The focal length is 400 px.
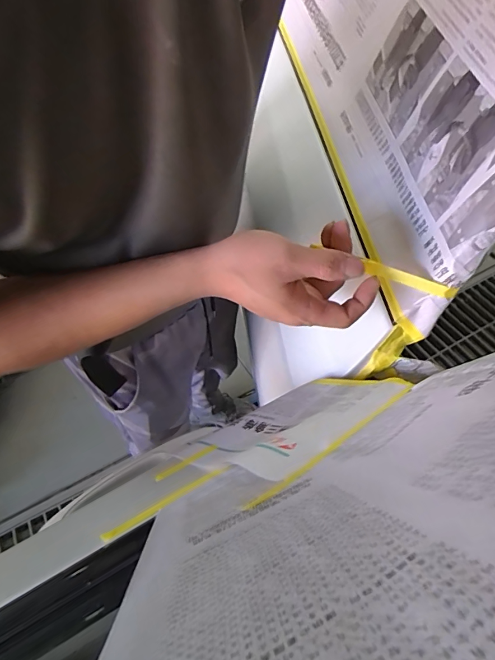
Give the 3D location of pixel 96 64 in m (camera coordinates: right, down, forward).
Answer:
(-0.072, -0.126, 0.192)

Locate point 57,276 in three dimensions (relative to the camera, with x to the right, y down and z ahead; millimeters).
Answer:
(-170, -48, 361)

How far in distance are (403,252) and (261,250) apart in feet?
0.500

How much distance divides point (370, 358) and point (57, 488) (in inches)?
49.41

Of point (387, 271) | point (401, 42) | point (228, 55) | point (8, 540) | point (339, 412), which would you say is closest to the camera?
point (228, 55)

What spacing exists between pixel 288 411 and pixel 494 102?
28.4 cm

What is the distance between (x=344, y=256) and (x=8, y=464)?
132.1cm

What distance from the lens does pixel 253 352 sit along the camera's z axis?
2.391ft

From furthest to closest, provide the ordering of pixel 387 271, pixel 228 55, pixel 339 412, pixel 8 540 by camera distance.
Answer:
pixel 8 540 → pixel 387 271 → pixel 339 412 → pixel 228 55

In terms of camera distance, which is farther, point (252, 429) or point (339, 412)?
point (252, 429)

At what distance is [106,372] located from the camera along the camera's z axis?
532 millimetres

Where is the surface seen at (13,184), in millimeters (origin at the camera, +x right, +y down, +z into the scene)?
(-124, -77, 214)

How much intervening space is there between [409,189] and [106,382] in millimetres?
429

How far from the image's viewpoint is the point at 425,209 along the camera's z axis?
0.352 meters

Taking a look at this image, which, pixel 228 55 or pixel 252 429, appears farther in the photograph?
pixel 252 429

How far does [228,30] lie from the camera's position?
7.79 inches

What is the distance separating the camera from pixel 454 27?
33.1 centimetres

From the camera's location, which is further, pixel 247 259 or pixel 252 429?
pixel 252 429

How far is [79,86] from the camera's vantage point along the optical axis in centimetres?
19.5

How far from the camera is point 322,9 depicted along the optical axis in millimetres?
539

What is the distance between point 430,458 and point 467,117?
294 millimetres

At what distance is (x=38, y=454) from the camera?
132.3cm

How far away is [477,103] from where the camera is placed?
0.308 meters
